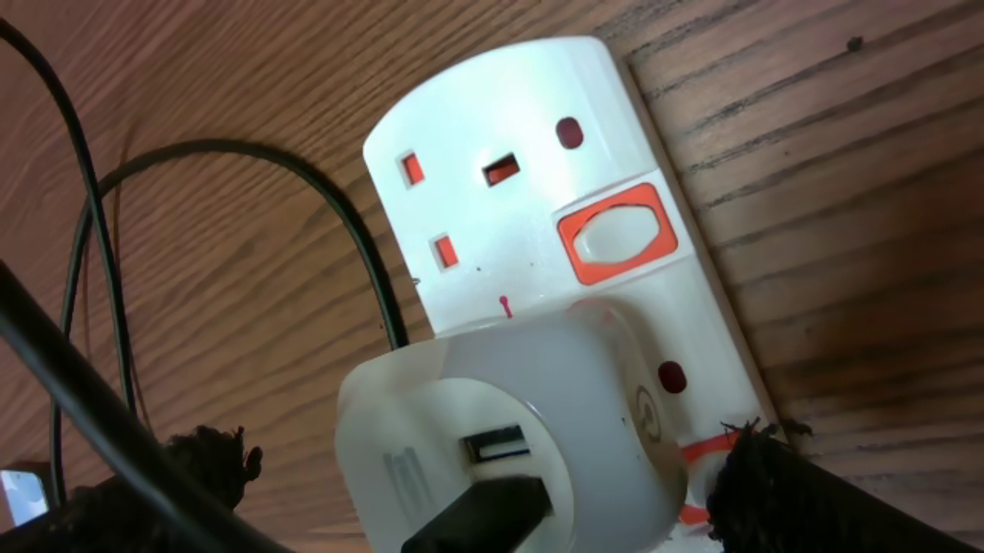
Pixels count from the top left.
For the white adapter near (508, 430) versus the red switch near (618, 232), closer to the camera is the white adapter.
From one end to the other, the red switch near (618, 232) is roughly 2.1 centimetres.
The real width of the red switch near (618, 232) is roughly 1.5 centimetres.
